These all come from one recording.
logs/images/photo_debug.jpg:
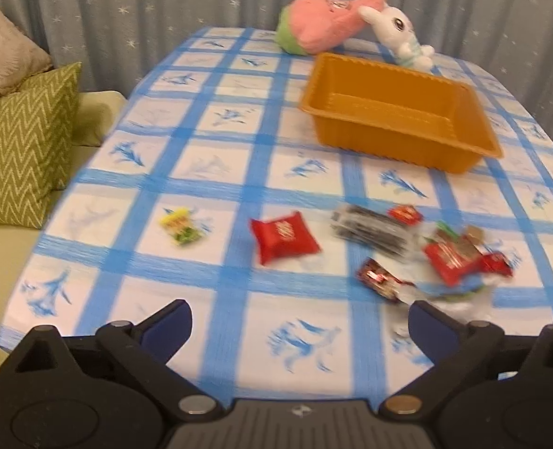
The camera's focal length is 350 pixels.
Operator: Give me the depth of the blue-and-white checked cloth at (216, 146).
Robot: 44.8 cm
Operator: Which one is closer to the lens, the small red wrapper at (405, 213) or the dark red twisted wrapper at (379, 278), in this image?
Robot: the dark red twisted wrapper
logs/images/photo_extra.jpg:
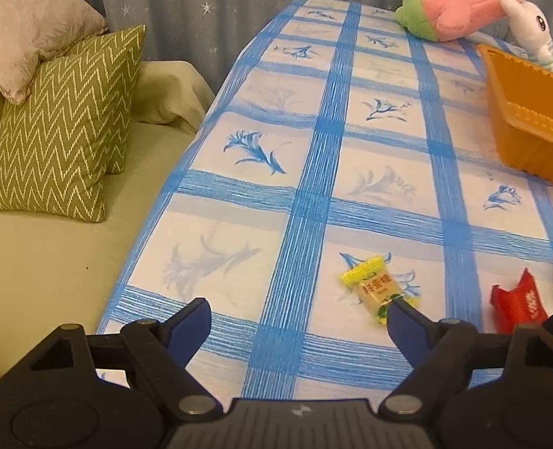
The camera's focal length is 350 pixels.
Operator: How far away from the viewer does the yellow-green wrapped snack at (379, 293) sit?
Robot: 20.3 cm
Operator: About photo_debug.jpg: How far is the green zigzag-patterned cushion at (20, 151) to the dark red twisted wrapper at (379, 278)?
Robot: 87.0 cm
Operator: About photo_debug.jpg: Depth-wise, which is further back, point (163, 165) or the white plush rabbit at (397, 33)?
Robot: the white plush rabbit at (397, 33)
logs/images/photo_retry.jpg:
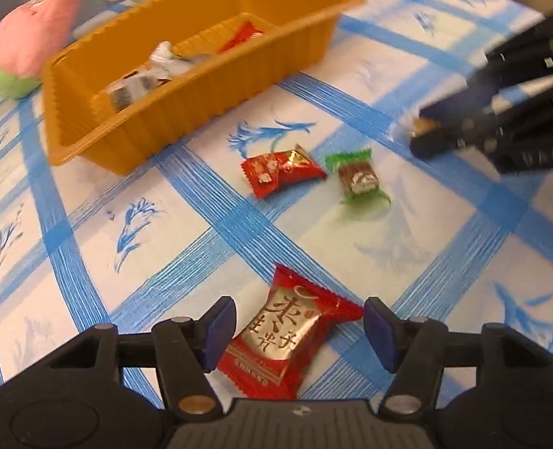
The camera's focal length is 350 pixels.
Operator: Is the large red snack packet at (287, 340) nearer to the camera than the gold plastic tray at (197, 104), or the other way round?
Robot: the large red snack packet
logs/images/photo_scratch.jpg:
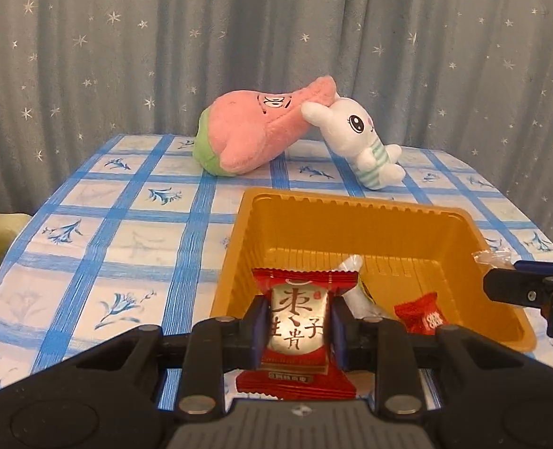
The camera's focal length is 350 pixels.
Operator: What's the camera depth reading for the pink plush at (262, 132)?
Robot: 50.7 cm
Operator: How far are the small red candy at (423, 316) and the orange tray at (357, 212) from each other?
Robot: 14.2 cm
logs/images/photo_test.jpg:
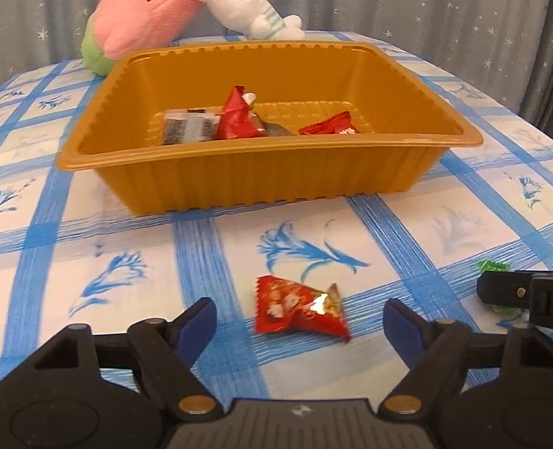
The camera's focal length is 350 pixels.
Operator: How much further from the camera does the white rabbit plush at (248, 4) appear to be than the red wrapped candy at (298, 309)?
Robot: 26.1 cm
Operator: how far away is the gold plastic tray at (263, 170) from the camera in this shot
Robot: 20.9 cm
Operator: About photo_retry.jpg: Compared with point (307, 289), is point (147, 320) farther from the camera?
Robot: yes
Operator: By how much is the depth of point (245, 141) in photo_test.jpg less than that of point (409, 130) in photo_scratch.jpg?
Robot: 62.8 cm
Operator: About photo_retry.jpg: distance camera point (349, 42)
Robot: 30.8 cm
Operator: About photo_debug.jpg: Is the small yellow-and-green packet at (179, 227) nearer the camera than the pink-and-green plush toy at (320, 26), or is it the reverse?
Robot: the small yellow-and-green packet
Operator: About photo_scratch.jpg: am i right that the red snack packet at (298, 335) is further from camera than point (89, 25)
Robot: no
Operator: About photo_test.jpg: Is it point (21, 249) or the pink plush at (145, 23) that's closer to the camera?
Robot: point (21, 249)
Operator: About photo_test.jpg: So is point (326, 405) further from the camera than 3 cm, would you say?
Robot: yes
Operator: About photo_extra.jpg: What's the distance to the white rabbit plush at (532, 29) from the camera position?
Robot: 40.9 cm
